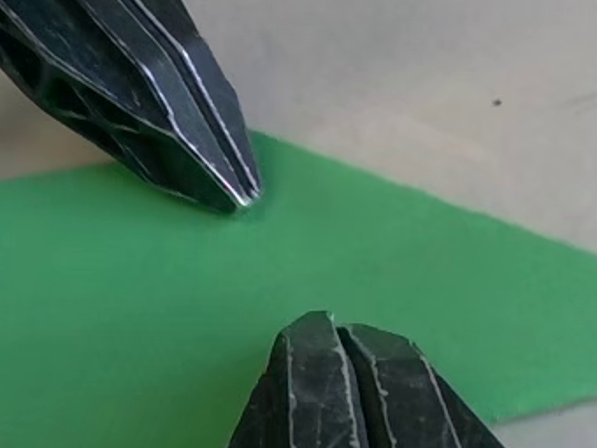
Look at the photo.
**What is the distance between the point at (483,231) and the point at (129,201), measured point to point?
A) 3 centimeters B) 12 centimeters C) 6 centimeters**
C

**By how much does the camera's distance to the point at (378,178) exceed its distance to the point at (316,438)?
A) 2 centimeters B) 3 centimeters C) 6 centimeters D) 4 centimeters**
C

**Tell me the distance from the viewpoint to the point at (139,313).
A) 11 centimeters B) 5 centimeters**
A

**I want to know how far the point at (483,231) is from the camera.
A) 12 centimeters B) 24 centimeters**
A

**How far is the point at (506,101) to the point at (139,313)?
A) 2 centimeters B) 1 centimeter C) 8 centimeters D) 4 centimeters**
C

